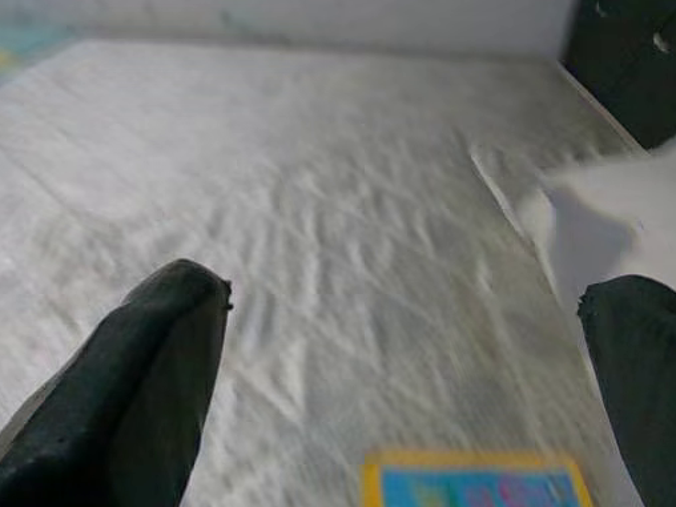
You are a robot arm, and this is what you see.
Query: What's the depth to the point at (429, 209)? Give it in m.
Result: It's roughly 0.778 meters from the lens.
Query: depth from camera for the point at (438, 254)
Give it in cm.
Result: Its depth is about 69.1 centimeters.
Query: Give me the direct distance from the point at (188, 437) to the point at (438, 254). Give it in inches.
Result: About 24.7 inches apart.
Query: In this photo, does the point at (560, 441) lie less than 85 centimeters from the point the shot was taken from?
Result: yes
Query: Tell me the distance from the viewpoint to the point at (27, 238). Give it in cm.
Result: About 68.6 centimeters.
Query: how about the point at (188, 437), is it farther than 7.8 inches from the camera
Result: no
